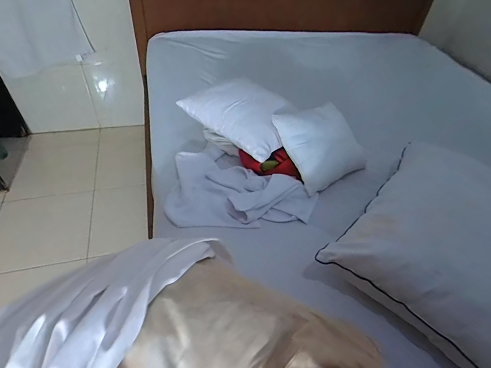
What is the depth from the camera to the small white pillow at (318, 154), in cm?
87.8
